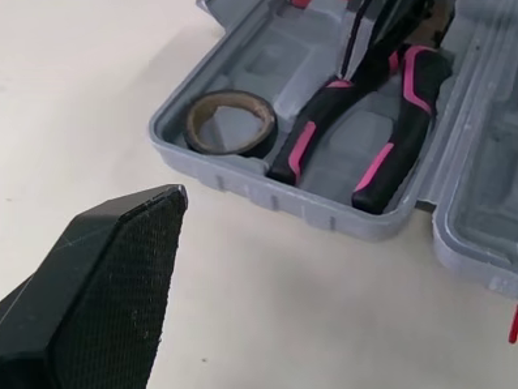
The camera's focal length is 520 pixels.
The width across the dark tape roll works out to four centimetres.
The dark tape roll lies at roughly twenty-four centimetres from the camera.
